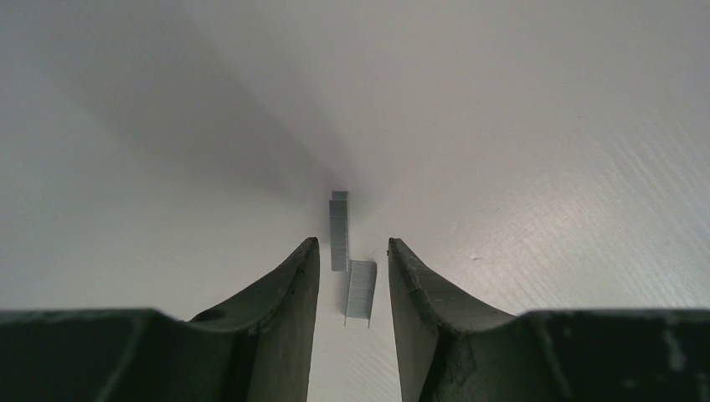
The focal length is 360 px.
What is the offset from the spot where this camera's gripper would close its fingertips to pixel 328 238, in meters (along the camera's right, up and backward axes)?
(-0.012, 0.001, -0.024)

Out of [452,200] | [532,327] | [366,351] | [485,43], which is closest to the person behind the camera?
[532,327]

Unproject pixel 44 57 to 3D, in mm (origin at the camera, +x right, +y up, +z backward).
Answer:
(-130, 61, -149)

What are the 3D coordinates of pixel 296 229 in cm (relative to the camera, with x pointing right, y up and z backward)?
(-2.9, -1.2, -17.2)

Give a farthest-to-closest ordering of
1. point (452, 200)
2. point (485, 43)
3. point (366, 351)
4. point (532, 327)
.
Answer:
point (366, 351)
point (452, 200)
point (485, 43)
point (532, 327)

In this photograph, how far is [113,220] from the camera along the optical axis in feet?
0.568

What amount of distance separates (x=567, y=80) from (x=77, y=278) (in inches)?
9.86

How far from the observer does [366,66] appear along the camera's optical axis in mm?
148

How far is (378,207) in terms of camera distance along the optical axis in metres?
0.168

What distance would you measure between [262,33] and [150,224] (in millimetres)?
104

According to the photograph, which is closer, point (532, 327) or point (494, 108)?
point (532, 327)

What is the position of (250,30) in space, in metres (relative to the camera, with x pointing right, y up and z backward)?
(-0.043, 0.070, -0.144)

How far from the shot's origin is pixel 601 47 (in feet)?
0.469

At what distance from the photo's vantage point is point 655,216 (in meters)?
0.166

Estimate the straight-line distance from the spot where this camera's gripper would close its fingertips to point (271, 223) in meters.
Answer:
0.045

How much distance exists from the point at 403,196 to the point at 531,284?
0.080m

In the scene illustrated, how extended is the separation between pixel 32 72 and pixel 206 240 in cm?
10.0

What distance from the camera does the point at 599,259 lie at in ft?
0.571

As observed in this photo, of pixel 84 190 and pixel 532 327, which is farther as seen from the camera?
pixel 84 190

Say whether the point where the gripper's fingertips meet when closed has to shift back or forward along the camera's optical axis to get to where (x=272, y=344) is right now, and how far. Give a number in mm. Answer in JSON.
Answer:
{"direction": "back", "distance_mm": 84}

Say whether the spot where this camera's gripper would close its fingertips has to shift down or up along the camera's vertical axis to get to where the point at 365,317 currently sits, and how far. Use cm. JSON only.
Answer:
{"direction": "down", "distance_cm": 4.2}

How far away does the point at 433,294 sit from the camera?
0.087 meters

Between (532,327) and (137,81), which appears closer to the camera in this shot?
(532,327)

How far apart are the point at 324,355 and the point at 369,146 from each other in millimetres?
117

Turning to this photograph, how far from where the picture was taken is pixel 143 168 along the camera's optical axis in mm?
164

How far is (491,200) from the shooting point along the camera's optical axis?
0.166 meters

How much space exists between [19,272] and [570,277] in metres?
0.280
